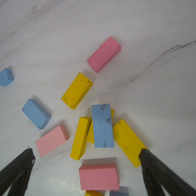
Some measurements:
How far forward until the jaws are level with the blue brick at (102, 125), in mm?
About 67 millimeters
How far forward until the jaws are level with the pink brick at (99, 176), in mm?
About 37 millimeters
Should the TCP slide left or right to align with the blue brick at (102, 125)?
Right
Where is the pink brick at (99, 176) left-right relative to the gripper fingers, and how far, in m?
Right 0.022 meters
